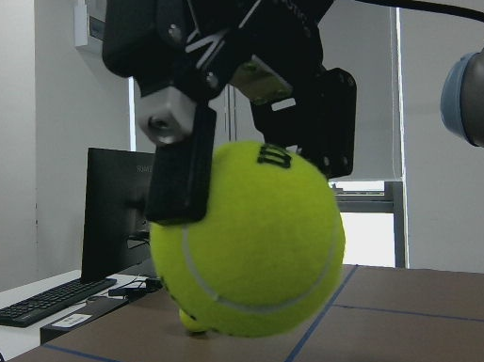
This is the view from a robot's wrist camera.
Input: Jaw opening for the tennis ball at 253,268? Answer in inches.
Output: 2.5 inches
Input: the depth at the tennis ball at 253,268? Answer in inches.
Output: 5.2 inches
